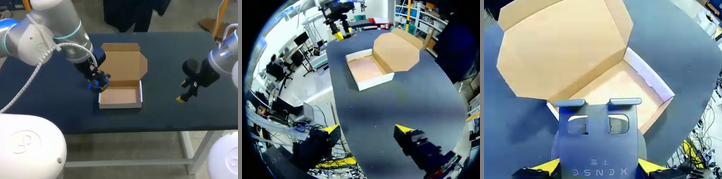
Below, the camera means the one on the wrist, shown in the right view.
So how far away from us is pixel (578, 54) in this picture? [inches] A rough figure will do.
9 in.

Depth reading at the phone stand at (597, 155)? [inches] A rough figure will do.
I'd estimate 3 in.

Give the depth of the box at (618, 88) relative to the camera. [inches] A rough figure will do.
11 in, roughly.

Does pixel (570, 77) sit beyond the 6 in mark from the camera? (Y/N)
Y

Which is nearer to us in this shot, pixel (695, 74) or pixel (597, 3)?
The closer one is pixel (597, 3).

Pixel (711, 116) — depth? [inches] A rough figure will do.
That's 45 in.

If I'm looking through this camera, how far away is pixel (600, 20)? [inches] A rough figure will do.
Around 9 in.

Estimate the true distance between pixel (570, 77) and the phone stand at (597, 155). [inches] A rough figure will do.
7 in or so.

